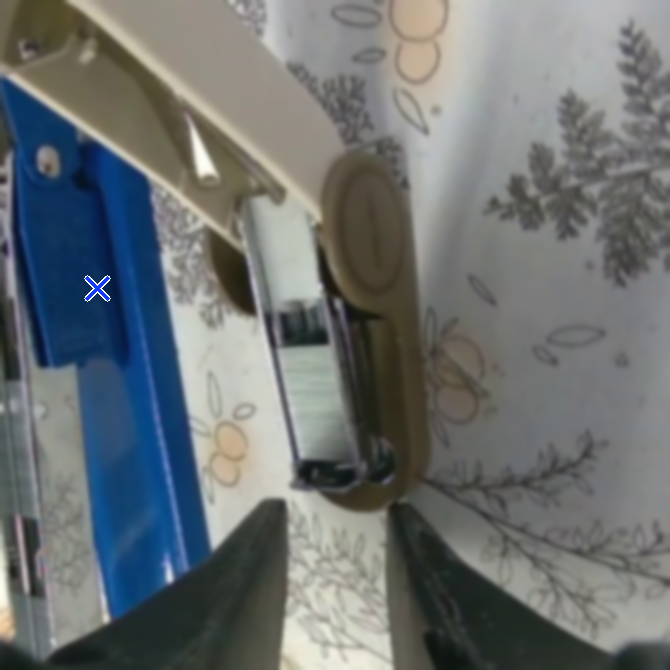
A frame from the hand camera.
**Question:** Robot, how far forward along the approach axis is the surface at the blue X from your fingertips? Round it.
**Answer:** 0.05 meters.

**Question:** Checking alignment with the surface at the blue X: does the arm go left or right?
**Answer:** Left.

